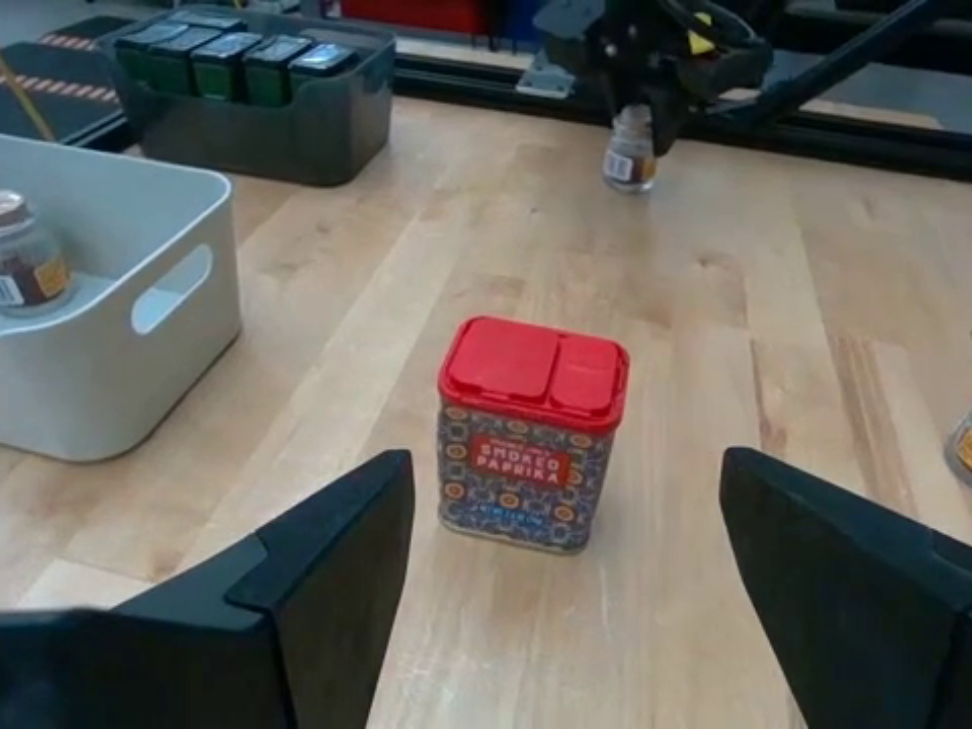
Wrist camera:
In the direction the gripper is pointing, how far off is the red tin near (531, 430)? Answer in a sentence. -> The forward distance from the fingertips along the gripper's pointing direction to the red tin near (531, 430) is 11.2 centimeters.
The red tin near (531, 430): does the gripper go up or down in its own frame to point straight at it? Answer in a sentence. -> To aim directly at the red tin near (531, 430), the end effector must shift, in its own frame, down.
